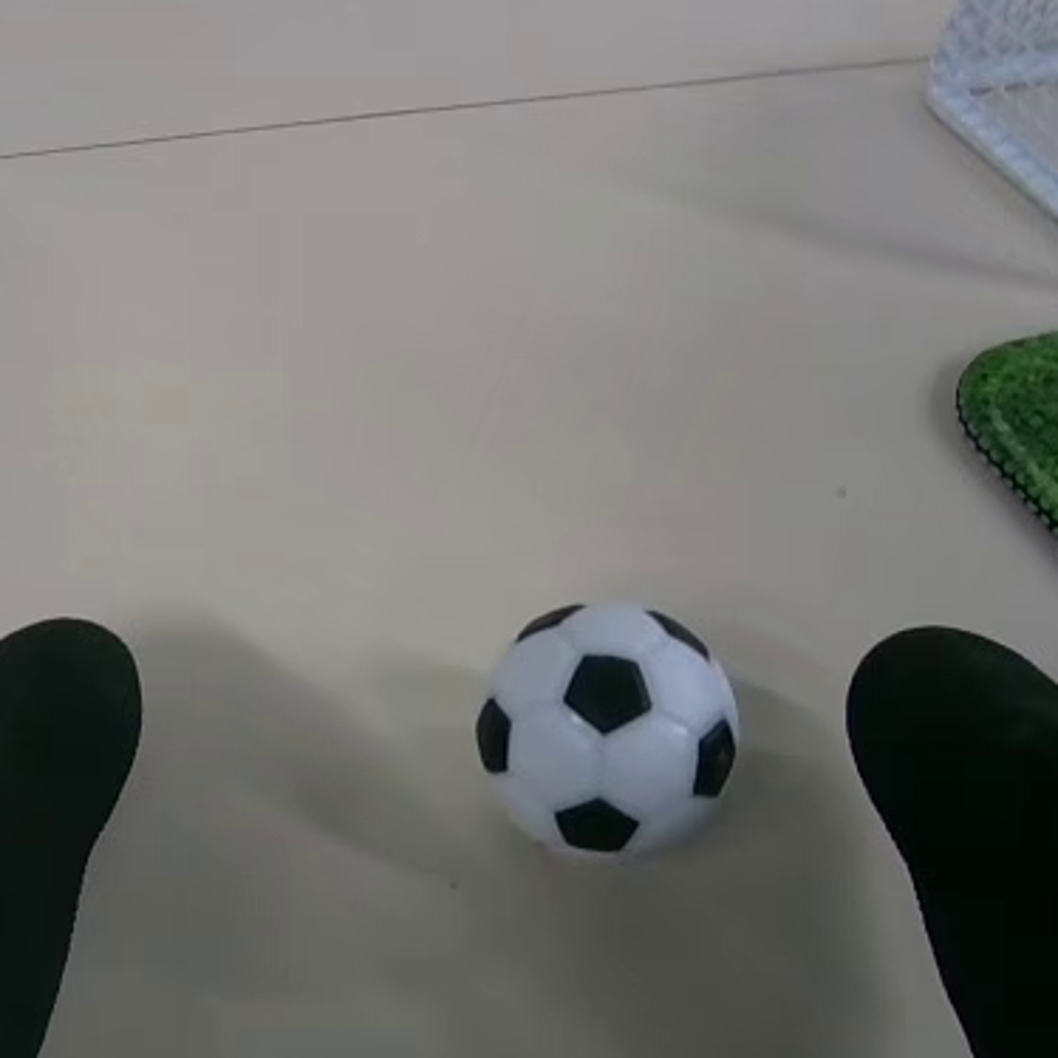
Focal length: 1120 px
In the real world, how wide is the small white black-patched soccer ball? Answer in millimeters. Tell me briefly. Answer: The small white black-patched soccer ball is roughly 23 mm across.
